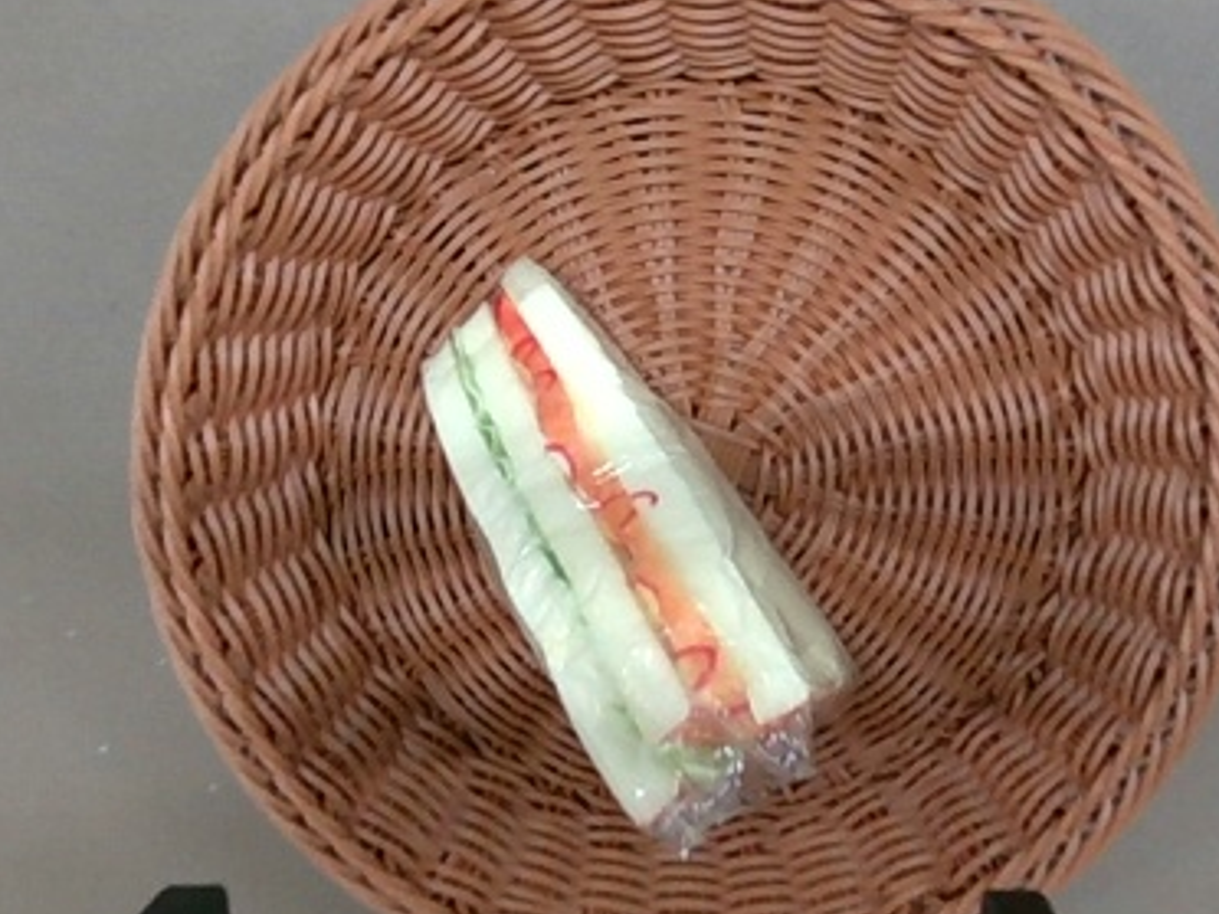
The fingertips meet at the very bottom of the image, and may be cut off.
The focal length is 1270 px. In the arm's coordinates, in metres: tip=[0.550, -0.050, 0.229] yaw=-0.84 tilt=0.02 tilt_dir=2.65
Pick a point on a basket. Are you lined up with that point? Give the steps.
Basket: pixel (1030, 355)
Going straight down, the gripper lands at: (658, 665)
Error right in the image ~ 0.100 m
Error up in the image ~ 0.058 m
Image right, in the arm's axes = (cos(yaw), sin(yaw)) = (cos(-0.84), sin(-0.84)) = (0.667, -0.745)
Image up, in the arm's axes = (-sin(yaw), cos(yaw)) = (0.745, 0.667)
Move = error right * image right + error up * image up = 0.100 * (0.667, -0.745) + 0.058 * (0.745, 0.667) = (0.110, -0.036) m
Target = tip + move = (0.550, -0.050) + (0.110, -0.036) = (0.660, -0.086) m
Distance to move = sqrt(0.110**2 + (-0.036)**2) = 0.116 m
Lined up (within 0.02 m)? 0.116 >= 0.02, so no
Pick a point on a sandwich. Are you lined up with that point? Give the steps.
Sandwich: pixel (627, 558)
Going straight down, the gripper lands at: (658, 665)
Error right in the image ~ -0.007 m
Error up in the image ~ 0.019 m
Image right, in the arm's axes = (cos(yaw), sin(yaw)) = (cos(-0.84), sin(-0.84)) = (0.667, -0.745)
Image up, in the arm's axes = (-sin(yaw), cos(yaw)) = (0.745, 0.667)
Move = error right * image right + error up * image up = -0.007 * (0.667, -0.745) + 0.019 * (0.745, 0.667) = (0.009, 0.018) m
Target = tip + move = (0.550, -0.050) + (0.009, 0.018) = (0.559, -0.032) m
Distance to move = sqrt(0.009**2 + 0.018**2) = 0.02012 m
Lined up (within 0.02 m)? 0.02012 >= 0.02, so no
